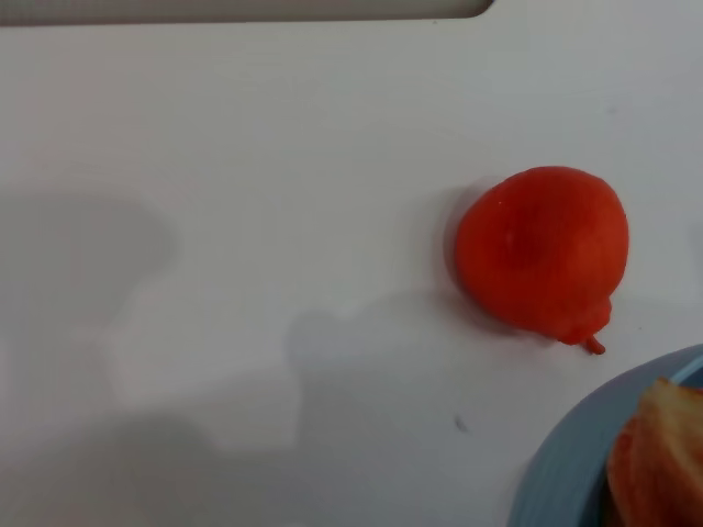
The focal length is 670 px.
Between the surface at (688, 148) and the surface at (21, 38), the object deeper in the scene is the surface at (688, 148).
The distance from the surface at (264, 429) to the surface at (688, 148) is 0.363 m.
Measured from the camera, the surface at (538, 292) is 0.297 m away.
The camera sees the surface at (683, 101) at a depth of 0.482 m.
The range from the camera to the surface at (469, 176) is 0.360 m.
